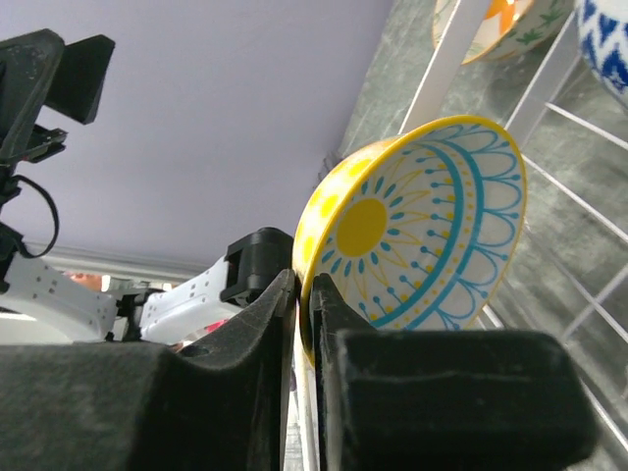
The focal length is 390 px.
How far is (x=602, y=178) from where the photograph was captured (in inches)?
7.83

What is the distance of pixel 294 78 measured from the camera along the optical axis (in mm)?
582

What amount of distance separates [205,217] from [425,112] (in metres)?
0.58

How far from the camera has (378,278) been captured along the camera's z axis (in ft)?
0.64

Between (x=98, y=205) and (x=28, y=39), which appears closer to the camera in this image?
(x=28, y=39)

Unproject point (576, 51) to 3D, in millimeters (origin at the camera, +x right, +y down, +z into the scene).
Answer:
(118, -84, 176)

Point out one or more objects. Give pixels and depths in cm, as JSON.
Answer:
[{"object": "yellow bowl", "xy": [421, 225], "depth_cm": 19.0}]

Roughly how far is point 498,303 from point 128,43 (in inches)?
21.92

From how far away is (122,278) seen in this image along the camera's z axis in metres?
0.71

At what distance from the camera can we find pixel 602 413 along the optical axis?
17.6 cm

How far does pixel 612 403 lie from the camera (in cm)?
17.7

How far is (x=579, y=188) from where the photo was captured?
0.692ft

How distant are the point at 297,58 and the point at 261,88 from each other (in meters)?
0.07

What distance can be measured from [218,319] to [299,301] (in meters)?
0.35

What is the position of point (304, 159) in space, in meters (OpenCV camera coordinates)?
(-0.029, -0.125, 0.661)

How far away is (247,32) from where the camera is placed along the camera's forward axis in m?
0.54

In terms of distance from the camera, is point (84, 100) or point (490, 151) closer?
point (490, 151)

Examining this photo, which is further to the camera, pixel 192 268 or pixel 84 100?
pixel 192 268
